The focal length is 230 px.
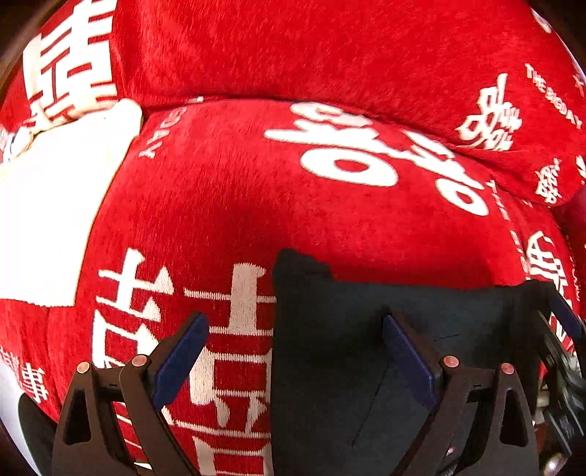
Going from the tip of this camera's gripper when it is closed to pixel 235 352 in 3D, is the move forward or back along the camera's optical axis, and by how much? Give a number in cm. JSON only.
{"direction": "forward", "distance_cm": 2.3}

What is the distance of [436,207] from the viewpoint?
248mm

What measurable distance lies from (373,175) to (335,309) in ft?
0.63

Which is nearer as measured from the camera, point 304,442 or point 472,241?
point 304,442

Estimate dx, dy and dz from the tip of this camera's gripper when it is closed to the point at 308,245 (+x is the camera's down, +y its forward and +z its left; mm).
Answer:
(-38, 67, -12)

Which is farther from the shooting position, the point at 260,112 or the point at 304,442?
the point at 260,112

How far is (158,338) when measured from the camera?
0.485ft

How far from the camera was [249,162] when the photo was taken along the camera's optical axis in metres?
0.23

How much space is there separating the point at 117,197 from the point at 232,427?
26.5 cm

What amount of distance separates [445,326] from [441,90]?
0.35 metres

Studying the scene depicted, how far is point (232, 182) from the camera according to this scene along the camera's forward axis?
0.720 ft

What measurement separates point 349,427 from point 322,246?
0.15m

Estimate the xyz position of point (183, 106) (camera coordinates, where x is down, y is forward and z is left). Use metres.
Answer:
(-0.244, 0.294, 0.189)

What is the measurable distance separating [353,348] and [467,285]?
7.35 inches

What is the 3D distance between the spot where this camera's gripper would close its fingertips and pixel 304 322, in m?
0.01

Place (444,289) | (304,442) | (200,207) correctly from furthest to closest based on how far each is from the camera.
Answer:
1. (200,207)
2. (444,289)
3. (304,442)

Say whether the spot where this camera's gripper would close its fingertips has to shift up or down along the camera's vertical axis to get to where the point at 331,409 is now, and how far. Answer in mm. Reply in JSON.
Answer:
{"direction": "down", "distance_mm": 62}

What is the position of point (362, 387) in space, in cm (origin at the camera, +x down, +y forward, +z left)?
(8.3, 11.4, -4.1)

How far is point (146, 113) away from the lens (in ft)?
0.93

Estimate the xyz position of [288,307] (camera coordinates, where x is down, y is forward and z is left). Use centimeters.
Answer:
(3.3, 12.7, 0.4)

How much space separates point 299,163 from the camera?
0.24 meters

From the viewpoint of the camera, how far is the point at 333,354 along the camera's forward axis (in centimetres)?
11.8

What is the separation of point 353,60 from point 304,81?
81mm

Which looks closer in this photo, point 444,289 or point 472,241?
point 444,289

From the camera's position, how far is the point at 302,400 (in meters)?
0.11

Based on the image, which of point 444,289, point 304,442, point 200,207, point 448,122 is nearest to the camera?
point 304,442

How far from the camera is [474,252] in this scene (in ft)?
0.74
